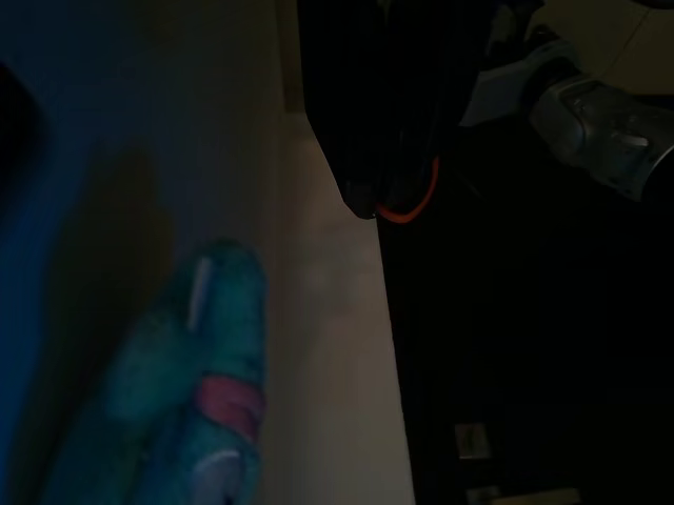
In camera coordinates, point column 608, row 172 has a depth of 28.6 centimeters.
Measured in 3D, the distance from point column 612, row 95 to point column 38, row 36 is 33.3 centimeters.
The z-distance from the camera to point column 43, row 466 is 7.7 centimeters.
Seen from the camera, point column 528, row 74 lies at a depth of 29.6 centimeters.
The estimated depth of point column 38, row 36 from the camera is 8.6 centimeters.
